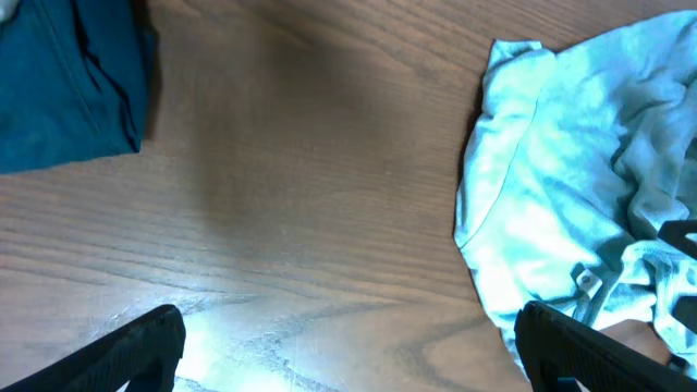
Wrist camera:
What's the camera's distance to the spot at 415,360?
27.5 cm

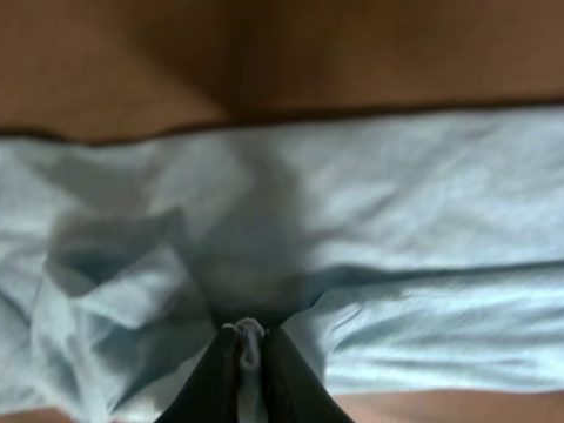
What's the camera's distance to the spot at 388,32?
14.0 cm

